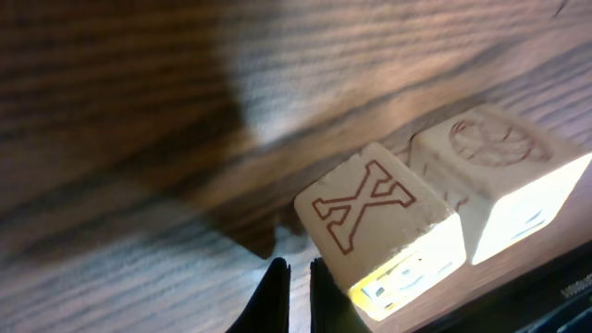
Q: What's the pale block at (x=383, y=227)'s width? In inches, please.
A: 1.2 in
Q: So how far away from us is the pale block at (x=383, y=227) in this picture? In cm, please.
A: Depth: 7.0 cm.
